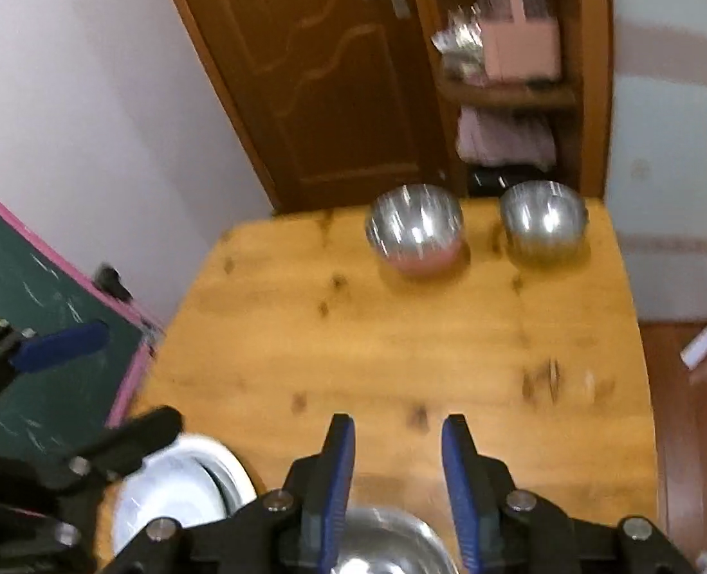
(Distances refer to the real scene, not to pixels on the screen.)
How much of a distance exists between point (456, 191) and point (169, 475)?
4.932ft

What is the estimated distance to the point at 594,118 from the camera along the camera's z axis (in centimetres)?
60.3

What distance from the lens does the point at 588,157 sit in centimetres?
67.0

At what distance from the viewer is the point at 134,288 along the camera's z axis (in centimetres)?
112.1

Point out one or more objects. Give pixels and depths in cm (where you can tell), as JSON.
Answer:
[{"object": "small steel bowl", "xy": [544, 222], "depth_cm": 45.1}, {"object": "wooden door", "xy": [319, 42], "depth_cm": 122.9}, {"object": "green chalkboard", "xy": [29, 318]}]

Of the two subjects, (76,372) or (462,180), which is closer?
(76,372)

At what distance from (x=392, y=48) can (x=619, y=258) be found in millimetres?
1136

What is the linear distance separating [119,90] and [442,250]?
120.3 centimetres

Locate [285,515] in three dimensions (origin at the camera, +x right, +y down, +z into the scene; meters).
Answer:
(-0.016, 0.050, 0.076)

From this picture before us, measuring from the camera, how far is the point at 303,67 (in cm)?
132.5

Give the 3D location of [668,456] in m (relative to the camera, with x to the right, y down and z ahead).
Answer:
(0.840, 0.442, 0.730)

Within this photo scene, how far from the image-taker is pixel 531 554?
0.187 feet

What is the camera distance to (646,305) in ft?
3.115

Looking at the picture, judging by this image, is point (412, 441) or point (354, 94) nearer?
point (412, 441)

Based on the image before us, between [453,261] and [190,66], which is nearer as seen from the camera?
[453,261]

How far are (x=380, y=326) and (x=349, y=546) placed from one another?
253mm

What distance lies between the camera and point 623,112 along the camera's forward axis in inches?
22.99

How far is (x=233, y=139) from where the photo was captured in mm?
1578
